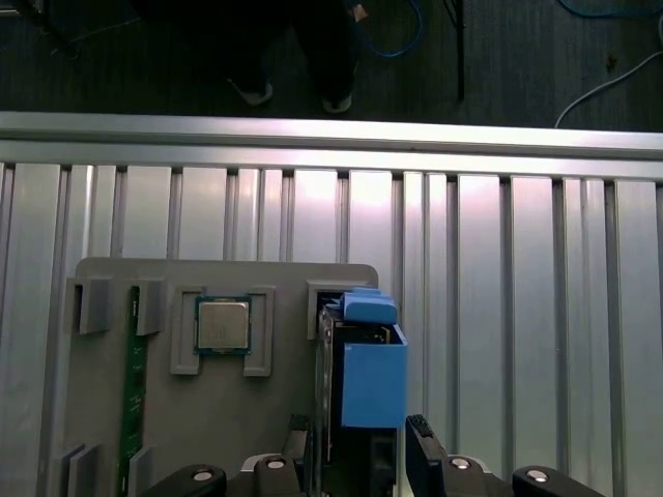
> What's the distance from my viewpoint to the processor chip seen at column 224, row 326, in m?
About 0.264 metres
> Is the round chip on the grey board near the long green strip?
The chip is square, not round.
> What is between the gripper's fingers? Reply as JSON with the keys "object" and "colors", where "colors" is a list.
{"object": "block-like part", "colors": ["blue", "black"]}
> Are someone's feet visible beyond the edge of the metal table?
Yes, two shoes are visible.
